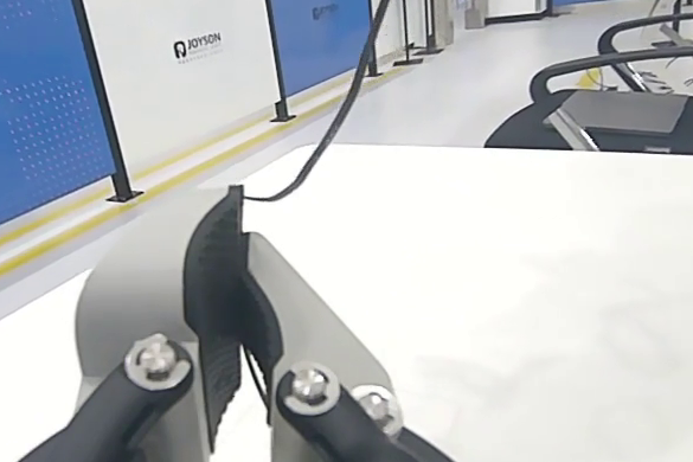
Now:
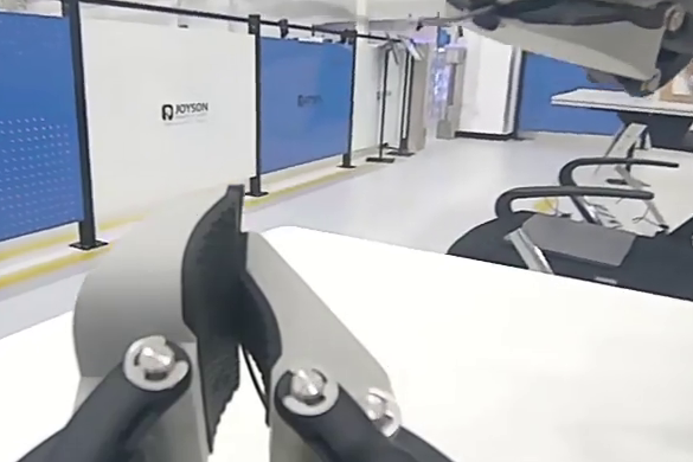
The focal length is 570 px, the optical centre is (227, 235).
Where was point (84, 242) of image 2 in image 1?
[120, 194]
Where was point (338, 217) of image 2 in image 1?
[370, 127]
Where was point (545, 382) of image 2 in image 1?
[591, 267]
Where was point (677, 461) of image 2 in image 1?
out of view
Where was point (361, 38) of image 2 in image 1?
out of view
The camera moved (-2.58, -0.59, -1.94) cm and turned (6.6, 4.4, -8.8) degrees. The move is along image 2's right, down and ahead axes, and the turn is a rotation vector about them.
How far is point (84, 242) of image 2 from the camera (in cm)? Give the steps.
In image 1: (120, 194)
Lens distortion: small
Without the rotation = (120, 194) rotated by (-6.6, -4.4, 8.8) degrees = (77, 240)
Parallax in x = 77 - 84 = -7 px, too small to triangulate
Depth by eye: about 287.3 cm
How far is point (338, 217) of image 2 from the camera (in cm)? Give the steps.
In image 1: (370, 127)
Lens distortion: small
Without the rotation = (370, 127) rotated by (-6.6, -4.4, 8.8) degrees = (332, 214)
Parallax in x = 332 - 338 = -6 px, too small to triangulate
Depth by eye: about 329.9 cm
